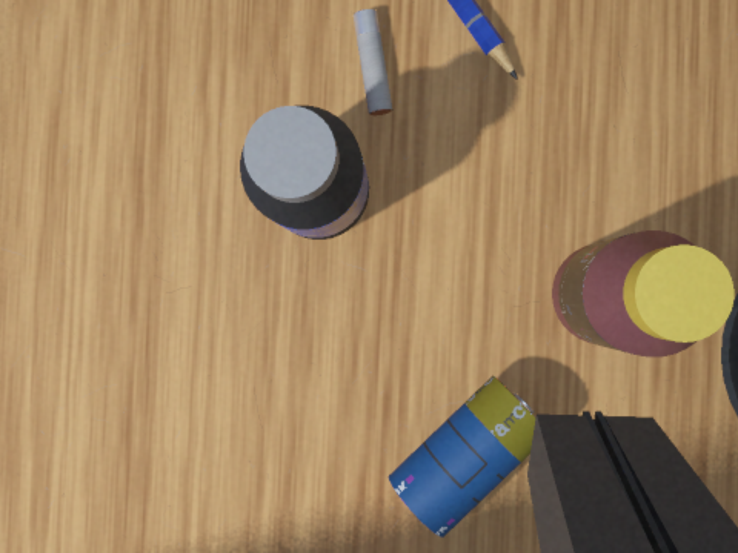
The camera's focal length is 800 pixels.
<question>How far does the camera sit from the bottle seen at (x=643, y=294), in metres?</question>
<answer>0.247 metres from the camera.</answer>
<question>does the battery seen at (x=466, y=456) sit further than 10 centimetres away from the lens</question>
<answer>Yes</answer>
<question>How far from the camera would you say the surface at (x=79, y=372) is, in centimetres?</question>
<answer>It's roughly 35.3 centimetres from the lens.</answer>
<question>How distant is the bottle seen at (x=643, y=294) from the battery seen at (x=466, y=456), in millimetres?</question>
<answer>Best guess: 104 millimetres.</answer>
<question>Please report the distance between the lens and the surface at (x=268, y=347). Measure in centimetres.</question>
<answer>Roughly 35.0 centimetres.</answer>
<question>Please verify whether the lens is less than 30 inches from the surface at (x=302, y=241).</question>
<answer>Yes</answer>
